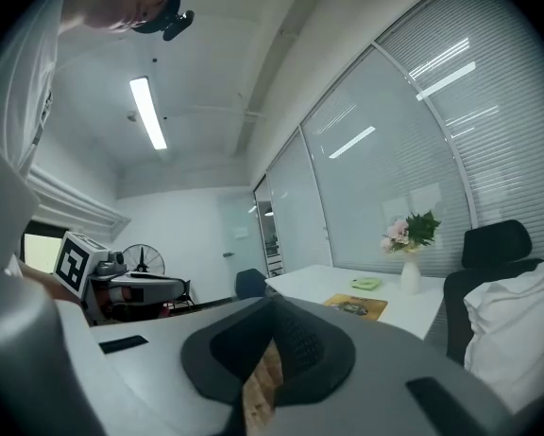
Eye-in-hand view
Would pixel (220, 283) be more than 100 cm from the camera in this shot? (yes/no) yes
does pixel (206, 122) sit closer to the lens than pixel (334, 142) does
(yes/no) no
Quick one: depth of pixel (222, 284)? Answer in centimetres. about 262 cm
